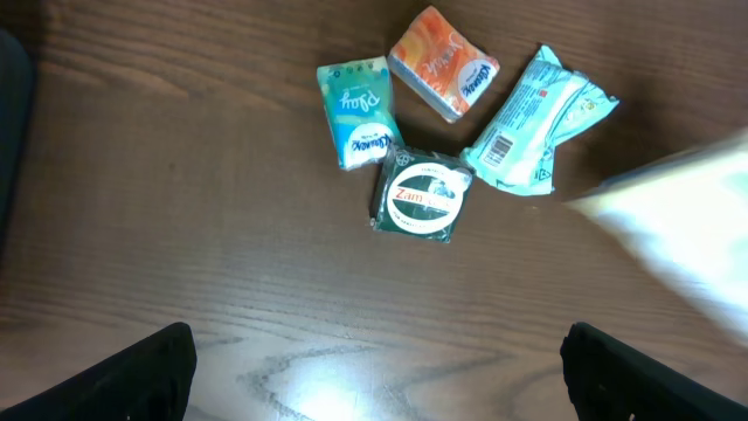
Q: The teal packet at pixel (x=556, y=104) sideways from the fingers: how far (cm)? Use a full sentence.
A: For the fingers to line up with the teal packet at pixel (x=556, y=104), the hand should shift 13.8 cm right.
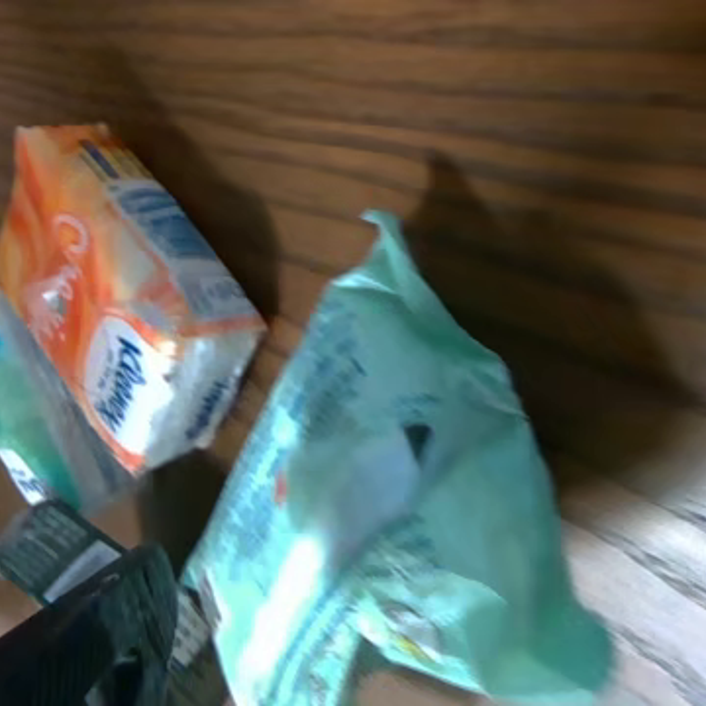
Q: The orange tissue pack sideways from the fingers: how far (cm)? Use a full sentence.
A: For the fingers to line up with the orange tissue pack, the hand should shift 6.1 cm left.
